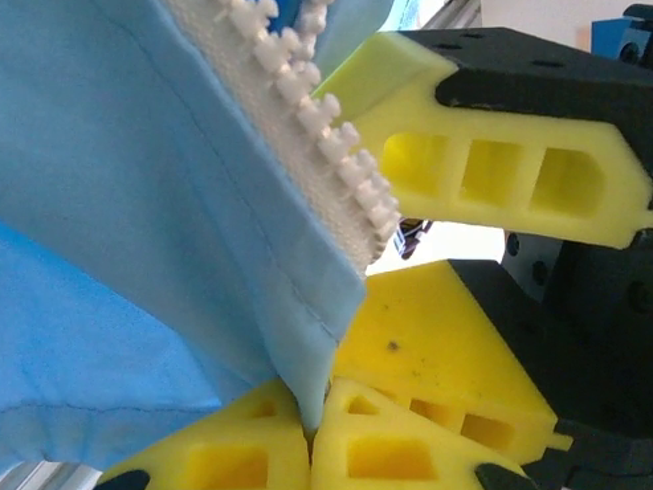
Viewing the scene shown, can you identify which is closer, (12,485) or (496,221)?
(496,221)

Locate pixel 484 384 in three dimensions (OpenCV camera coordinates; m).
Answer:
(0.032, 0.029, 0.110)

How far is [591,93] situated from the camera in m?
0.075

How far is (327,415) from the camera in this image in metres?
0.079

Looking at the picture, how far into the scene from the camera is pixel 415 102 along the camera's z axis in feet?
0.257

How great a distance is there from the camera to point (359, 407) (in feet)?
0.272

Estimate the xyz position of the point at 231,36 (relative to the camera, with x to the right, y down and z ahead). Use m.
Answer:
(-0.013, -0.028, 0.067)

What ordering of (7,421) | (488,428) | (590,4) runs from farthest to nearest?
(590,4), (7,421), (488,428)

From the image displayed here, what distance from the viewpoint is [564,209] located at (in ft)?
0.284

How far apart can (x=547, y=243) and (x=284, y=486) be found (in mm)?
101

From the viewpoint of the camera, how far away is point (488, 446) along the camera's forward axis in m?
0.111

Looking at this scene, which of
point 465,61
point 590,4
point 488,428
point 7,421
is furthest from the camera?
point 590,4

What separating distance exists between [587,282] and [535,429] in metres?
0.039

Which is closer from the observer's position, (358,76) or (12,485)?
(358,76)

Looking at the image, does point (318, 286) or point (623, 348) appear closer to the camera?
point (318, 286)

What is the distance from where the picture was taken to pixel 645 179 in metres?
0.084

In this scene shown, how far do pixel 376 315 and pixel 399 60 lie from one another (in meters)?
0.061

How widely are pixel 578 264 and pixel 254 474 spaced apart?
94 mm

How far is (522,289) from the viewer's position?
14.6 centimetres

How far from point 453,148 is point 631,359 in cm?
6.8

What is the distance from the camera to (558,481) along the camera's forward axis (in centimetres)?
11.3

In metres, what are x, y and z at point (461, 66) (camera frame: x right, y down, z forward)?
(0.020, -0.026, 0.075)
